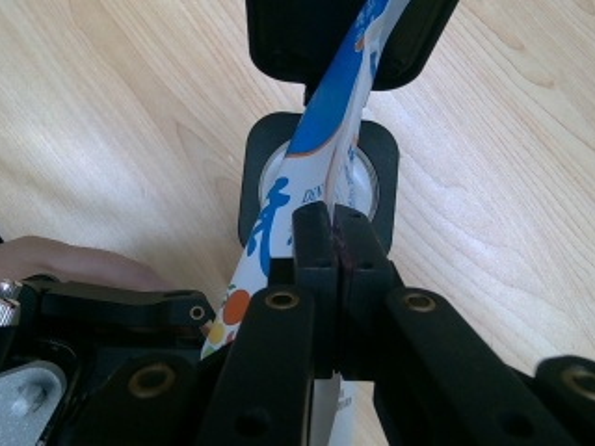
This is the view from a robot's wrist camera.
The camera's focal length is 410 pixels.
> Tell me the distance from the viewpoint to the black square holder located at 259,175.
19.1cm
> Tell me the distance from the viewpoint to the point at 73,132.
27.0cm
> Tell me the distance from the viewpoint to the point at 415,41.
15.4cm
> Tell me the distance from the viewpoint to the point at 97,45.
27.4cm
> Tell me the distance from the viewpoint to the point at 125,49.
27.4cm
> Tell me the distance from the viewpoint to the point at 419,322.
6.8cm
